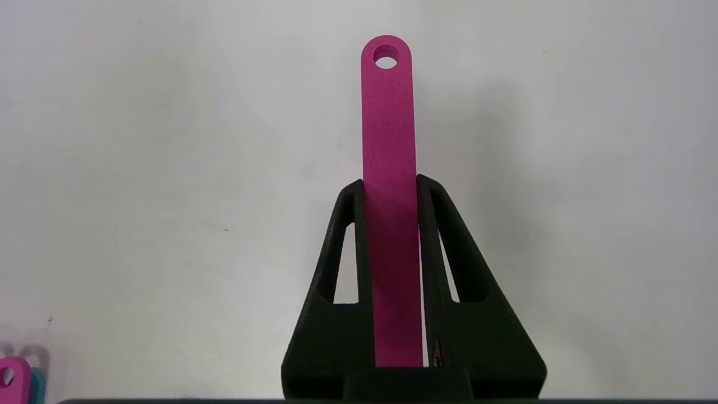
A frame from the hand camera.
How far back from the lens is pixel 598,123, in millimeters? Its depth is about 190 millimeters.
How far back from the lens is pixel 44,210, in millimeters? Its depth is about 204 millimeters.
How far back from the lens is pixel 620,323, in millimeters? Its depth is about 170 millimeters.
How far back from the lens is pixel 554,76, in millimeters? Its depth is about 196 millimeters.
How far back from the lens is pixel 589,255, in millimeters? Its depth is about 177 millimeters.
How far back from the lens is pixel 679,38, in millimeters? Its depth is about 195 millimeters.
